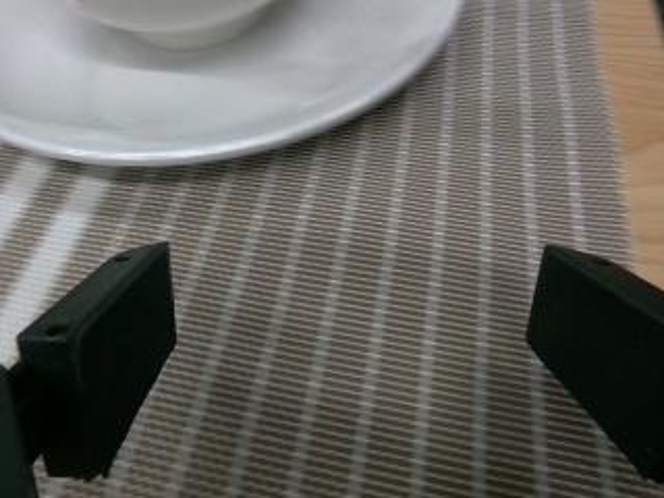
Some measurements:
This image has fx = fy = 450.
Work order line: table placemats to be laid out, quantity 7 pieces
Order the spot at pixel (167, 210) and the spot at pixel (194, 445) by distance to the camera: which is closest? The spot at pixel (194, 445) is in front.
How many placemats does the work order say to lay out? The work order says to lay out 7 placemats.
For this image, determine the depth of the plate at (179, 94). 15.6 cm from the camera.
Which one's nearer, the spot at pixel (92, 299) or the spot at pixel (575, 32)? The spot at pixel (92, 299) is nearer.
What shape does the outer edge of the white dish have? Curved, like a round rim
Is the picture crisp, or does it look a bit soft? A bit soft and grainy
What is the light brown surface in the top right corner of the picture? A wooden tabletop
